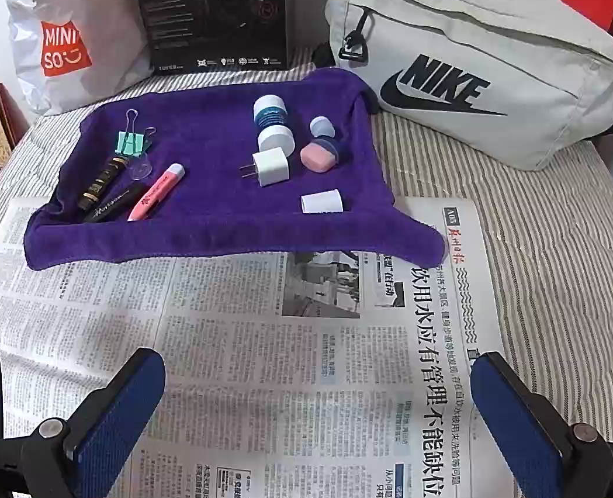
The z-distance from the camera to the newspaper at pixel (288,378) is 244 mm.
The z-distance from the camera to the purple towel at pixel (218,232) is 285 mm.
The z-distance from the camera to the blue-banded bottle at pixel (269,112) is 354 mm.
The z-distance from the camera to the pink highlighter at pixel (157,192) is 326 mm.
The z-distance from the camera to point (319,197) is 295 mm.
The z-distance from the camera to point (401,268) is 293 mm.
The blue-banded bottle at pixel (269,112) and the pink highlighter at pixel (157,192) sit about 140 mm from each other.
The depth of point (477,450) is 207 mm.
